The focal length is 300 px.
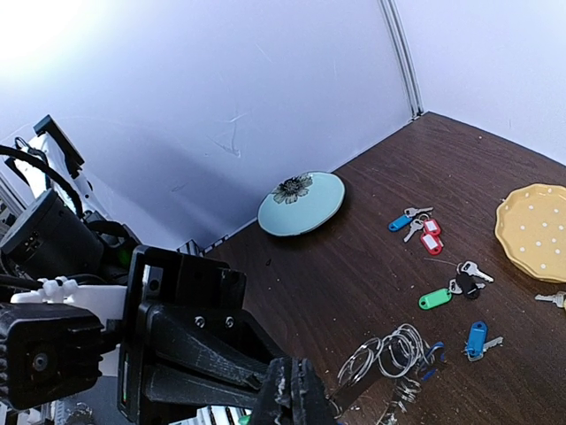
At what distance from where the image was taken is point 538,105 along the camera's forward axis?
416 mm

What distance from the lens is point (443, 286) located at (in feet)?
1.26

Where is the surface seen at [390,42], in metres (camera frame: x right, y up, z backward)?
(0.274, 0.444, -0.679)

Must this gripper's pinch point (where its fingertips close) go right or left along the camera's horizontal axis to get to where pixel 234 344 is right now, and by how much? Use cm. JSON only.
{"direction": "left", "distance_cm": 2.9}

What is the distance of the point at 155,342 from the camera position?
11.8 centimetres

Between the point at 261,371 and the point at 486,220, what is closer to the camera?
the point at 261,371

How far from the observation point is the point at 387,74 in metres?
0.72

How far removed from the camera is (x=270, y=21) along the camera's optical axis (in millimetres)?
565

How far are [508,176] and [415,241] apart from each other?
241 millimetres

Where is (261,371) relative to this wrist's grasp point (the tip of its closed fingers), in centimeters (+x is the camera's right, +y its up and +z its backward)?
(-1.2, -0.9, -1.5)

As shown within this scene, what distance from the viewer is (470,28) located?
1.517 feet

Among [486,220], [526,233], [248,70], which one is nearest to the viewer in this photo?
[526,233]

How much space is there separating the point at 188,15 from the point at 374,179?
0.52 metres

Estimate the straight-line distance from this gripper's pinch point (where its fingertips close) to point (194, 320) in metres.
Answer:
0.06

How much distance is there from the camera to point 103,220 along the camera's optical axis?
9.54 inches

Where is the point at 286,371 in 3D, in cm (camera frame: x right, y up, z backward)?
(0.0, -5.1, -8.6)

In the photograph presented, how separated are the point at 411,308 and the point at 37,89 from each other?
79.2 cm

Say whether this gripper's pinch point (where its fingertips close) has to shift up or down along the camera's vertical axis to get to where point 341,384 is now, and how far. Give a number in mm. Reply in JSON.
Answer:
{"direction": "down", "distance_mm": 174}

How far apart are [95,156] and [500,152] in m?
0.87

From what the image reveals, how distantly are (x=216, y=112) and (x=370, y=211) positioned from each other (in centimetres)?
38.4

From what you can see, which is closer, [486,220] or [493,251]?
[493,251]

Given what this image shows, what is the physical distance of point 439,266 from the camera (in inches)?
16.18

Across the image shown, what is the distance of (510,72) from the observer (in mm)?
436

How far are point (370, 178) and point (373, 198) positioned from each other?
0.07m

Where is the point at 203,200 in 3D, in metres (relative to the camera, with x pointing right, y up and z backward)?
(-0.199, 0.022, -0.702)

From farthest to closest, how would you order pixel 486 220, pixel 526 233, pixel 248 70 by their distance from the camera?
pixel 248 70
pixel 486 220
pixel 526 233
